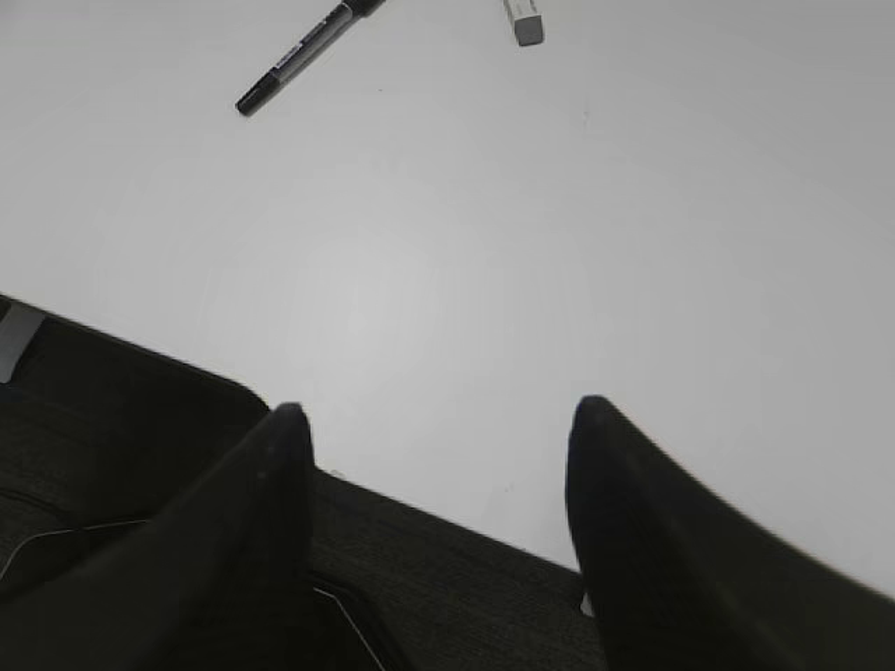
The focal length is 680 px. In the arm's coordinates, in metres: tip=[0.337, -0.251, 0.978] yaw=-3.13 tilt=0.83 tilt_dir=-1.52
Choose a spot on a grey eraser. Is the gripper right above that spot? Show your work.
Grey eraser: at (526, 21)
Spot straight below the gripper: (464, 581)
Offset right in the image ≈ 0.045 m
Offset up in the image ≈ 0.284 m
Image right, in the arm's axes = (cos(yaw), sin(yaw)) = (cos(-3.13), sin(-3.13)) = (-1.000, -0.012)
Image up, in the arm's axes = (-sin(yaw), cos(yaw)) = (0.012, -1.000)
Move = offset right · image right + offset up · image up = 0.045 · (-1.000, -0.012) + 0.284 · (0.012, -1.000) = (-0.042, -0.285) m
Goal = tip + move = (0.337, -0.251) + (-0.042, -0.285) = (0.295, -0.536) m
Length of the move = √((-0.042)² + (-0.285)²) = 0.288 m
Lined up (within 0.02 m)? 0.288 ≥ 0.02, so no
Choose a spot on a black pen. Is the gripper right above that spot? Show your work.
Black pen: at (290, 69)
Spot straight below the gripper: (464, 581)
Offset right in the image ≈ -0.090 m
Offset up in the image ≈ 0.257 m
Image right, in the arm's axes = (cos(yaw), sin(yaw)) = (cos(-3.13), sin(-3.13)) = (-1.000, -0.012)
Image up, in the arm's axes = (-sin(yaw), cos(yaw)) = (0.012, -1.000)
Move = offset right · image right + offset up · image up = -0.090 · (-1.000, -0.012) + 0.257 · (0.012, -1.000) = (0.093, -0.256) m
Goal = tip + move = (0.337, -0.251) + (0.093, -0.256) = (0.430, -0.507) m
Length of the move = √(0.093² + (-0.256)²) = 0.272 m
Lined up (within 0.02 m)? 0.272 ≥ 0.02, so no
